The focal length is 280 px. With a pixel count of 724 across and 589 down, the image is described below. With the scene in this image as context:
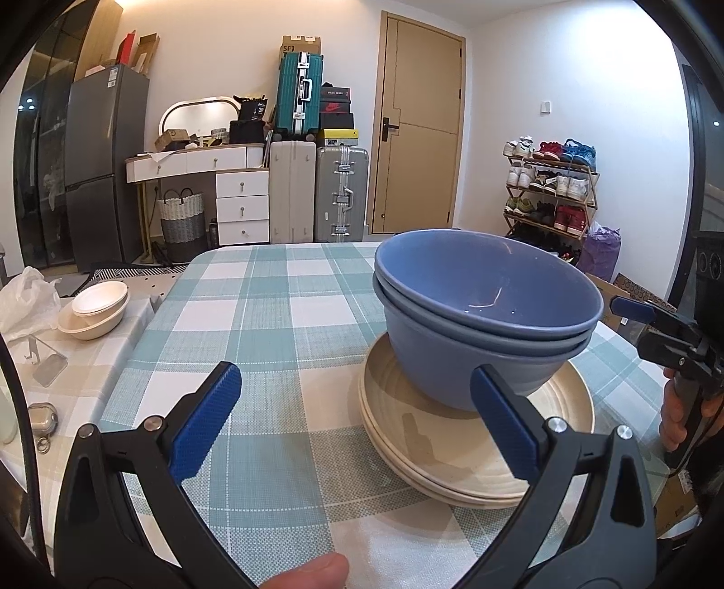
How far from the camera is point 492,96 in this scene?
191.8cm

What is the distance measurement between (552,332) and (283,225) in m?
1.79

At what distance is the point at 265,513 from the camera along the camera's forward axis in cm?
11.5

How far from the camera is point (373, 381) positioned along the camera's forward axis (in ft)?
0.65

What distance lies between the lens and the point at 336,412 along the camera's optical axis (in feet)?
0.66

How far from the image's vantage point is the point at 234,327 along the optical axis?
29.6 centimetres

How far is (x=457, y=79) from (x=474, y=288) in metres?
2.90

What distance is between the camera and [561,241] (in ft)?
4.90

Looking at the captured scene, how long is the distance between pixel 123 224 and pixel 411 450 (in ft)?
6.87

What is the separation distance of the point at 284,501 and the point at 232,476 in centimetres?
3.9

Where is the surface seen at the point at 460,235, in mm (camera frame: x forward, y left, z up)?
(243, -99, 43)

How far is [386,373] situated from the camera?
0.21m

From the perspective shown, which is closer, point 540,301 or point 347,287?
point 540,301

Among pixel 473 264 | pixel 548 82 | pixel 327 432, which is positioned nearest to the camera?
pixel 327 432

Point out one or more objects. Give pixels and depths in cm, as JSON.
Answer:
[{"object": "checked table", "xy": [254, 317], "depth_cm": 32.0}, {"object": "plates", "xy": [475, 446], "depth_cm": 15.7}, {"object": "checked-cloth dining table", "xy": [281, 317], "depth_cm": 32.6}, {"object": "door", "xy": [419, 132], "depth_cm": 224.1}]

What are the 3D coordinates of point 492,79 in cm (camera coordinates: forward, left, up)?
(182.7, -129.2, 189.2)

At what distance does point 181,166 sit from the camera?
1375mm

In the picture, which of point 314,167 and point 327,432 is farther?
point 314,167
